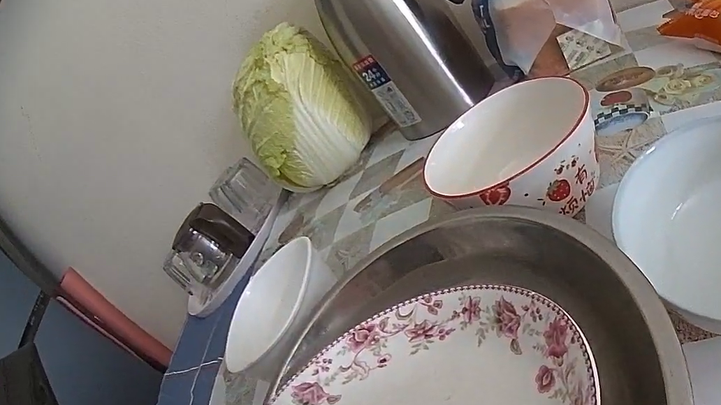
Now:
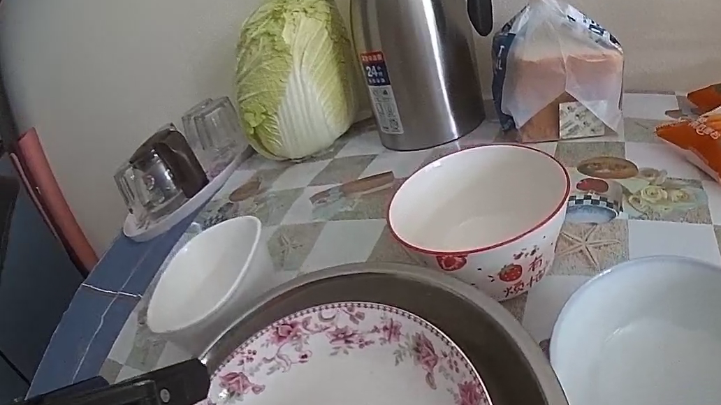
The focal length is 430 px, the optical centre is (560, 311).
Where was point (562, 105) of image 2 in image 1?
[560, 38]
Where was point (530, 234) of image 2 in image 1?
[564, 144]
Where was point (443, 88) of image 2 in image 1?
[442, 66]
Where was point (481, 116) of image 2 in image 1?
[490, 80]
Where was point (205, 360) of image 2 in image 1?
[287, 374]
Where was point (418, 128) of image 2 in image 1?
[433, 110]
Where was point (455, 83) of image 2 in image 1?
[452, 57]
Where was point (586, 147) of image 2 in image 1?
[598, 69]
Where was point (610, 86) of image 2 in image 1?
[598, 5]
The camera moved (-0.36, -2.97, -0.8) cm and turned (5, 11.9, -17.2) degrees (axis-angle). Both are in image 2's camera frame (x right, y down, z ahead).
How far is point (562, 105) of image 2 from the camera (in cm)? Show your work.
Match in image 1: (560, 38)
Lens distortion: too large to triangulate
Depth ≈ 36.6 cm
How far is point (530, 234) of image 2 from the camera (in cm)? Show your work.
Match in image 1: (564, 144)
Lens distortion: too large to triangulate
Depth ≈ 22.4 cm
